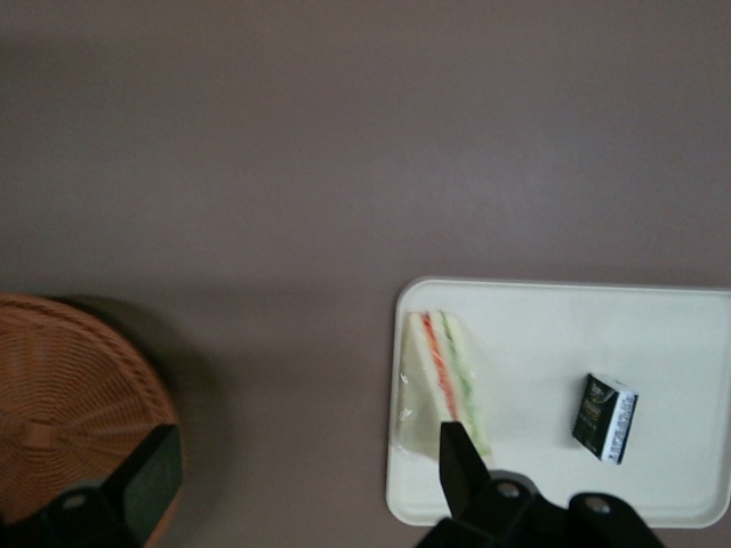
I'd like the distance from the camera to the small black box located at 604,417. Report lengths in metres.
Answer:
0.430 meters
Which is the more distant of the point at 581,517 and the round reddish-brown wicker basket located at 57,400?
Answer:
The round reddish-brown wicker basket located at 57,400
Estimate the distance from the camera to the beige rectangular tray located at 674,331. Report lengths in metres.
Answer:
0.467 meters
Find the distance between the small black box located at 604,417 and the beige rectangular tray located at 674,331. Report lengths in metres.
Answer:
0.129 meters
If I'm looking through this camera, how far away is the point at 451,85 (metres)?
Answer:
0.432 meters
